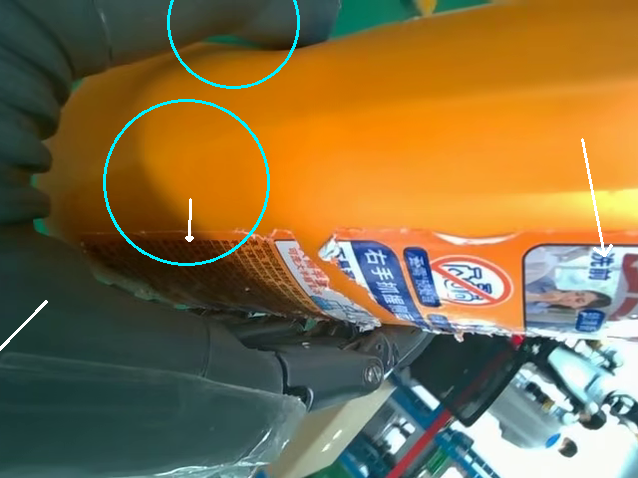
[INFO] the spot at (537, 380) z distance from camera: 2.72 m
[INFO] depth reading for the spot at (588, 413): 2.58 m
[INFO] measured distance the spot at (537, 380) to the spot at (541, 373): 0.08 m
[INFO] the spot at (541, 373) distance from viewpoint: 2.67 m
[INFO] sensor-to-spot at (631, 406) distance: 2.50 m
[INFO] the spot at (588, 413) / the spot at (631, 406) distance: 0.25 m
